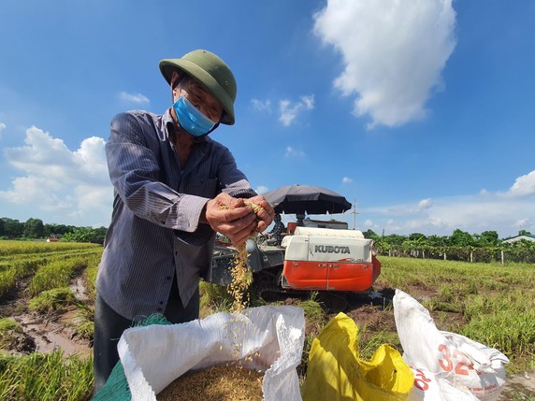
[request] How far is the blue face mask from where the picture was taken in metres?
[reply] That's 1.22 metres.
[request] What's the camera's distance to the white woven sack located at (448, 351) in metres?
[reply] The camera is 1.26 metres from the white woven sack located at (448, 351).
[request] I want to know how far the green pith helmet is from the camera. (in metres)
[reply] Somewhere near 1.15 metres.
[request] distance from the white woven sack located at (448, 351) to the green pith helmet located at (207, 78) in metres?
[reply] Approximately 1.26 metres.
[request] Tell me how far it is between pixel (227, 175) and the blue face mask located at (192, 118). (in metres)
[reply] Just about 0.25 metres.
